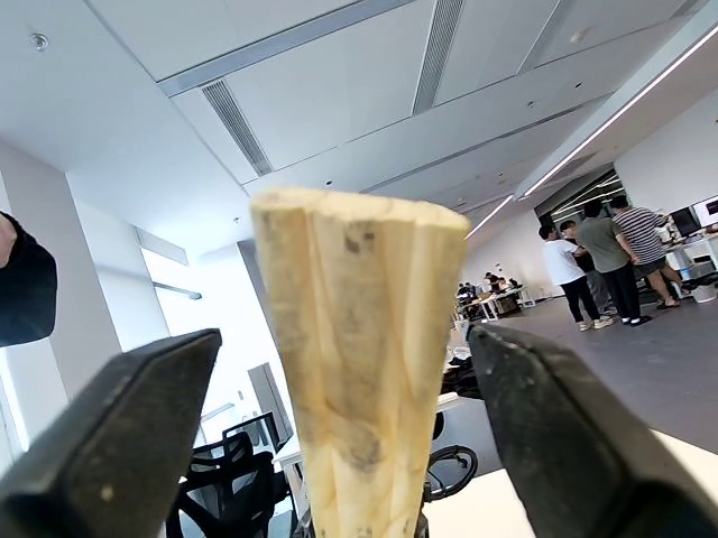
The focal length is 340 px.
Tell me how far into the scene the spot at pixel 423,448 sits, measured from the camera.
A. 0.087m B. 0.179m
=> A
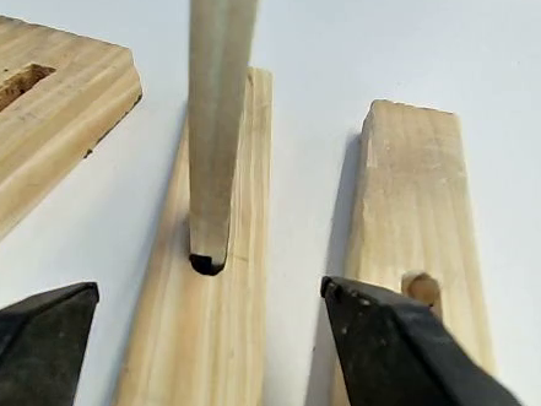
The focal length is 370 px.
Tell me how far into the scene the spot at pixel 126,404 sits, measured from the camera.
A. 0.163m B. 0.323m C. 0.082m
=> C
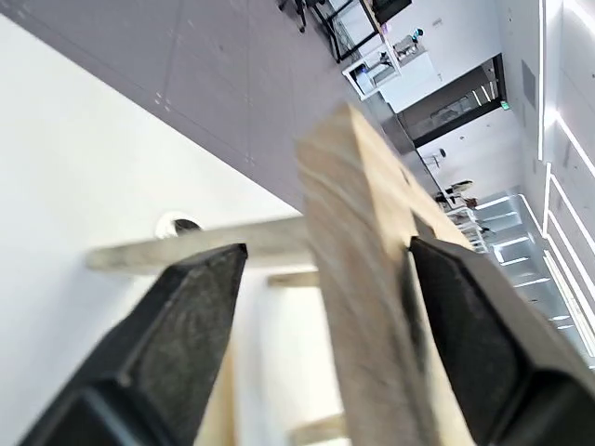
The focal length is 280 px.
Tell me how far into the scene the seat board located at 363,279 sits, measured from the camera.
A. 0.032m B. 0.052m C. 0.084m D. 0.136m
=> C
